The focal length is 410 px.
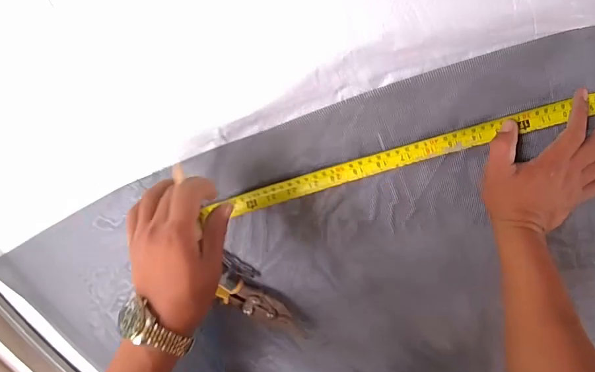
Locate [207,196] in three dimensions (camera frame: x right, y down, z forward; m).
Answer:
(-0.082, 0.009, 0.365)

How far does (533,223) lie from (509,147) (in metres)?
0.087

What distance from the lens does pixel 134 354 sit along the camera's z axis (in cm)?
31.4

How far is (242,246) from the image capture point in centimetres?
50.3

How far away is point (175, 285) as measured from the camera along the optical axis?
325 millimetres

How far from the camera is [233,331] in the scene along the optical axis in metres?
0.636

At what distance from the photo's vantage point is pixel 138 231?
352 mm

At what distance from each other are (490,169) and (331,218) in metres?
0.186

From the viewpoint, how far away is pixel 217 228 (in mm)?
367

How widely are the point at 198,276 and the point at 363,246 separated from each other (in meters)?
0.215

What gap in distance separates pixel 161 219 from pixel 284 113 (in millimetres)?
157

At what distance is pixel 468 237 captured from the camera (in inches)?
17.29

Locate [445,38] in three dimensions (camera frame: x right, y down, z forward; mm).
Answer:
(124, -129, 315)

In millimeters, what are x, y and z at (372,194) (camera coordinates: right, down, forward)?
(81, 9, 431)

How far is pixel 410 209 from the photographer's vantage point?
17.04 inches

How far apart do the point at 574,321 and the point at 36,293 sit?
87.2 centimetres

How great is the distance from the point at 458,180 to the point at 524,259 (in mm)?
110

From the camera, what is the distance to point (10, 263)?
628mm
